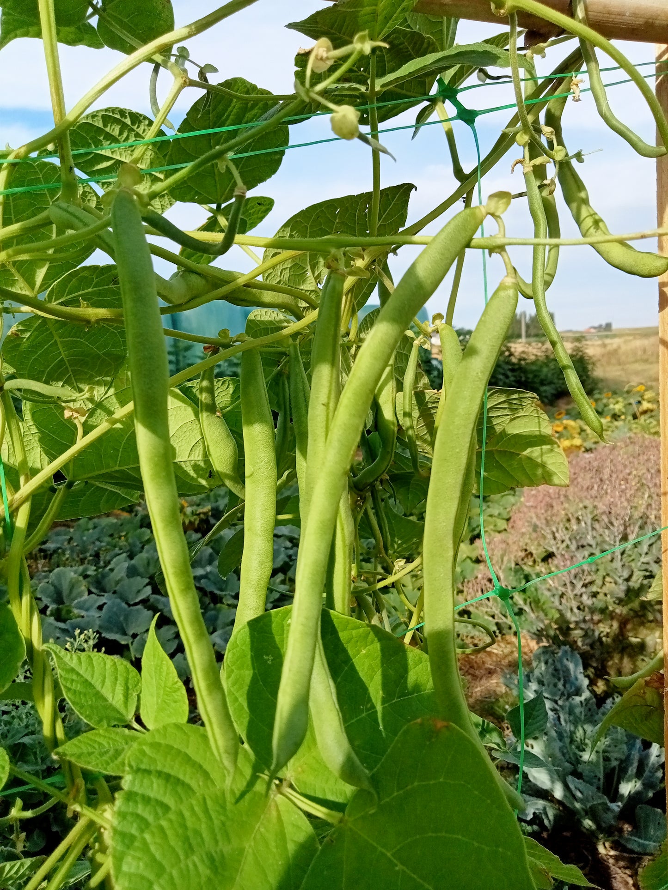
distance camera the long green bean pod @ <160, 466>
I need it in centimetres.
31.6

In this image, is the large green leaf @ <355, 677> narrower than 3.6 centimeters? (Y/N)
N

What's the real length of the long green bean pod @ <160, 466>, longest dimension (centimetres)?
18.3

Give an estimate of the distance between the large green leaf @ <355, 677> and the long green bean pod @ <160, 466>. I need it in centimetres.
12.4

